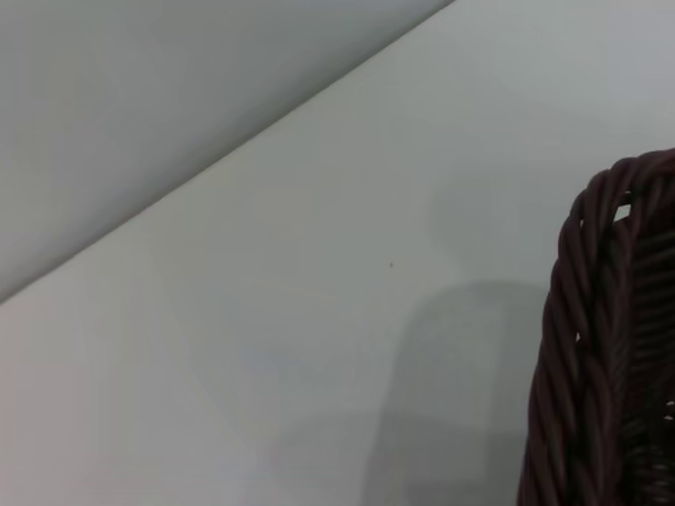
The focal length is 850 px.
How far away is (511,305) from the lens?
1.049ft

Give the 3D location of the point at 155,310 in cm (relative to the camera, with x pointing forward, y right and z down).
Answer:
(31.7, -6.8, 2.2)

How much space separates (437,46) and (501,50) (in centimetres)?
2.9

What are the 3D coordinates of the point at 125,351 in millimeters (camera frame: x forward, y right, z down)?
(311, -78, 36)

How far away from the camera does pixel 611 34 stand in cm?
39.6

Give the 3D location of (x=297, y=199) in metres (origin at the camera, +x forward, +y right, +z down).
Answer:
(0.345, -0.016, -0.022)

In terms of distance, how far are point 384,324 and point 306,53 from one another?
0.135m

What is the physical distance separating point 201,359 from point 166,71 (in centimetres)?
11.0

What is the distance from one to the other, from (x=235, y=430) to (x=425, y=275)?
0.303 ft

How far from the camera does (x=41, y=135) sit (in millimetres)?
301

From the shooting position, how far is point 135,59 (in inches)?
12.14

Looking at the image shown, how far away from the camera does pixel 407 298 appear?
321mm

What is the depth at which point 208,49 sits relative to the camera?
1.087ft

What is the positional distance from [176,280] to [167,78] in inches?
3.06

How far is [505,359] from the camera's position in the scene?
1.016 ft

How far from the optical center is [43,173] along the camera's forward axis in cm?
31.3

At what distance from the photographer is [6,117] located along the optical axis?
0.934ft

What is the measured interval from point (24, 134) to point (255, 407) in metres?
0.125
